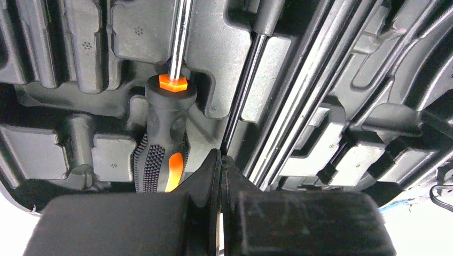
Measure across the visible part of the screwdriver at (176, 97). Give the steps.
True size ≈ 2.3 cm
Edge pixels: (145, 92), (194, 101)
Size in pixels = sqrt((194 - 145)^2 + (101 - 92)^2) = 50 px
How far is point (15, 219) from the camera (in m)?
0.19
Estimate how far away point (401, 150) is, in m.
0.18
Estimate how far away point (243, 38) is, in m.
0.10
